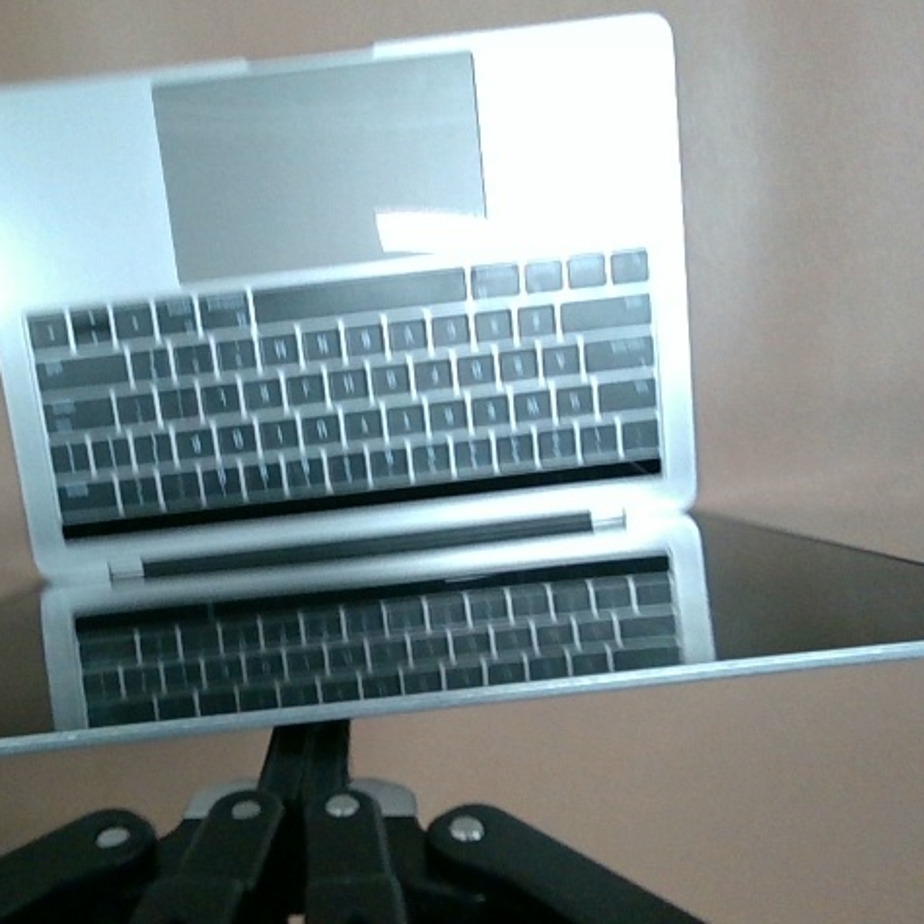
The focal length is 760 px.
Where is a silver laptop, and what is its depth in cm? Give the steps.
Location: (341, 325)
Edge pixels: (10, 419), (687, 342)
Size in pixels = √((687 - 10)² + (419 - 342)²) = 681 px
Physical size ≈ 30.3 cm
Distance from the camera = focal length × physical size / size in pixels = 760 × 30.3 / 681 = 33.8 cm
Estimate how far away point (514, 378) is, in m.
0.33
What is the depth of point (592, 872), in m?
0.10
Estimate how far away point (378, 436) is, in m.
0.34
